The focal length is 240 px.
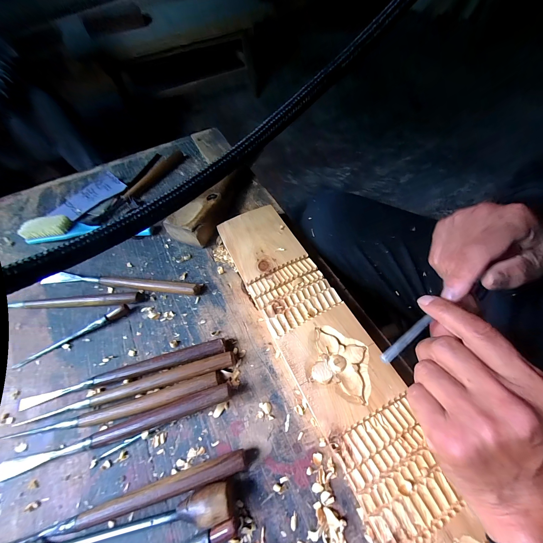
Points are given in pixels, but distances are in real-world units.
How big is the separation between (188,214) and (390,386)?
361mm

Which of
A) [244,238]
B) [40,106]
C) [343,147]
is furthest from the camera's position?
[343,147]

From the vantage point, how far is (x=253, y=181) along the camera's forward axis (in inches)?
19.30

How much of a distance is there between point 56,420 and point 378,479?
0.351 meters

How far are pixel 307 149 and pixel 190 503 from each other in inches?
62.55

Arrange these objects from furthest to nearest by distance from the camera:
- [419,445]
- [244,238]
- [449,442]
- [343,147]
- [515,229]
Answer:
[343,147]
[244,238]
[419,445]
[515,229]
[449,442]

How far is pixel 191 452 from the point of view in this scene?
263 millimetres

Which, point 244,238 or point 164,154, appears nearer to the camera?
point 244,238

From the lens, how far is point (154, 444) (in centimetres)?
26.9

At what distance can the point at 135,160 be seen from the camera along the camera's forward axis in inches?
22.38

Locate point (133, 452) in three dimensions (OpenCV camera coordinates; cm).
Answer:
(-15.1, 19.7, 26.7)

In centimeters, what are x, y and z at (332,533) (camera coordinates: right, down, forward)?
(5.5, 23.7, 22.1)

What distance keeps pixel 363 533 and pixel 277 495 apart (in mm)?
81

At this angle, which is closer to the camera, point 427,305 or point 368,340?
point 427,305

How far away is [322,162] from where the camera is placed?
4.390 feet

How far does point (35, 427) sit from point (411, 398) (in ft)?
1.320

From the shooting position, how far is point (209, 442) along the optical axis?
0.873 ft

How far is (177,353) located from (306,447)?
0.182 metres

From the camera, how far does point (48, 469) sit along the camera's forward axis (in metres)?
0.263

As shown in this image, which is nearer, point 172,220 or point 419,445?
point 419,445

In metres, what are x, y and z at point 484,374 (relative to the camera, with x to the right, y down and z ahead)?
(0.149, 0.072, 0.171)

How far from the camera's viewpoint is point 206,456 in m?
0.260

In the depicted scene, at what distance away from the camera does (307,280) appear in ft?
1.088
